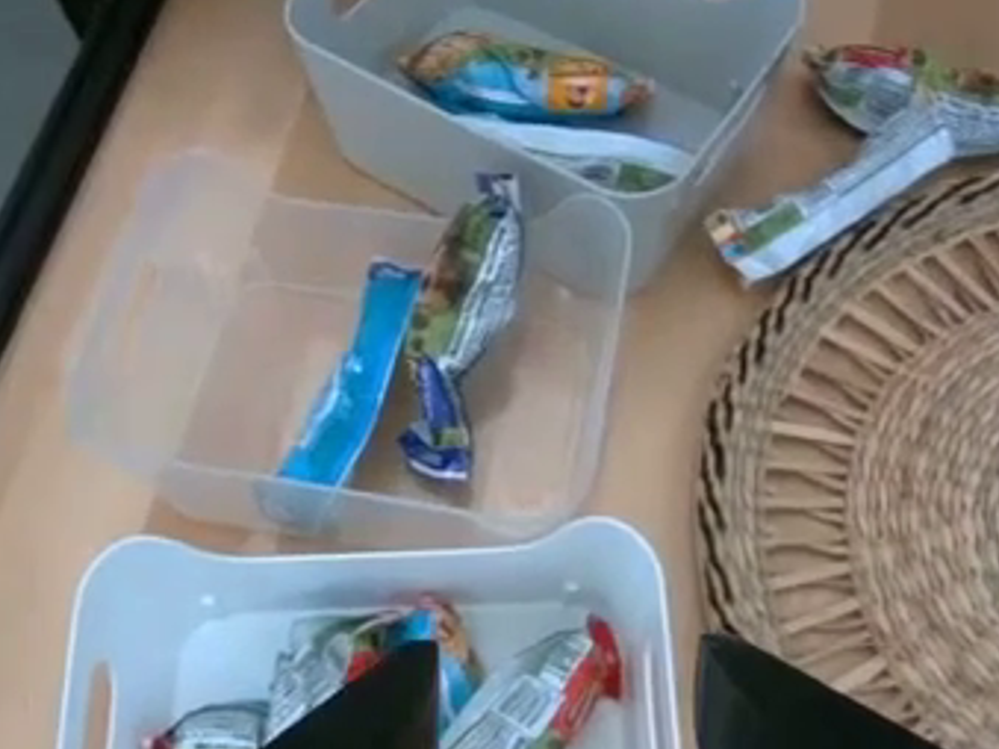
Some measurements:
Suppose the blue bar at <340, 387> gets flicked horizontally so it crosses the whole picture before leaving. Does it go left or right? Right
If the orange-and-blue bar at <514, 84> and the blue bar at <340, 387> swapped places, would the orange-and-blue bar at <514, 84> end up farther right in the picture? No
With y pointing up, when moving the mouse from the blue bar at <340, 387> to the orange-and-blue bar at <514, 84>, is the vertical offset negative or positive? Positive
